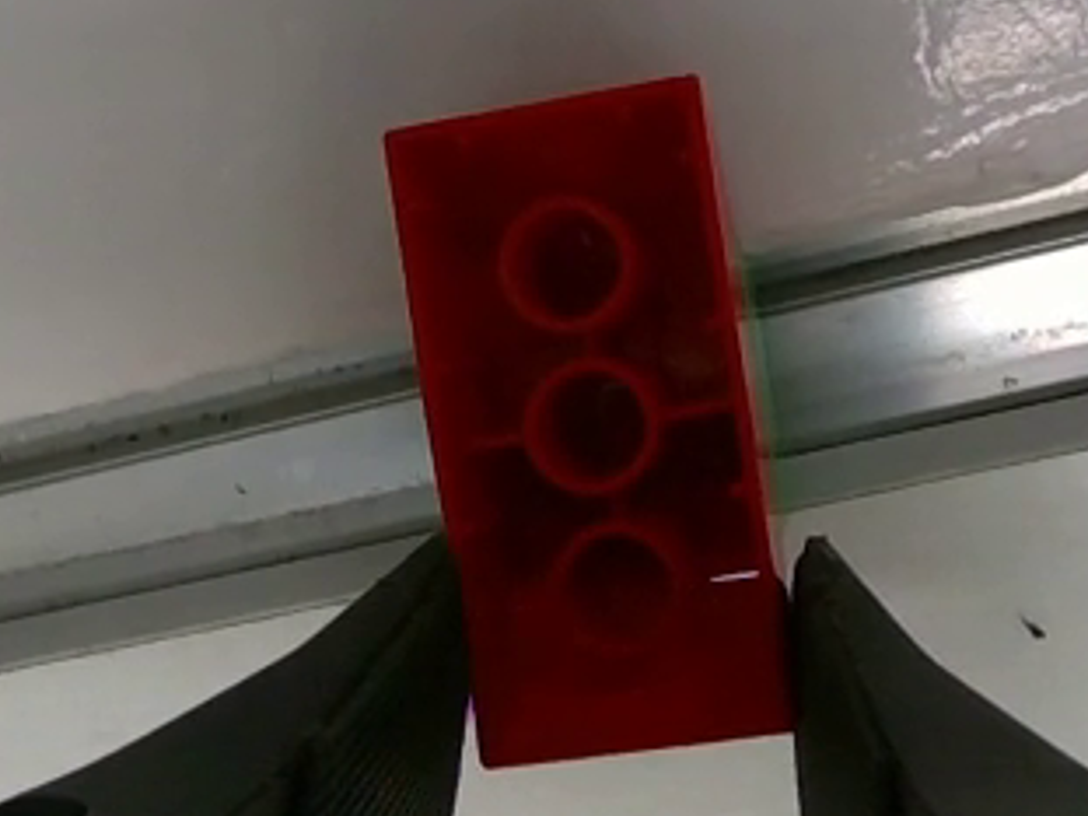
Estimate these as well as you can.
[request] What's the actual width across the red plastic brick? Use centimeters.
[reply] 3.1 centimetres.
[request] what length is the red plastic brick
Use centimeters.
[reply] 6.3 centimetres.
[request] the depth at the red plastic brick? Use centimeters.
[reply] 13.4 centimetres.
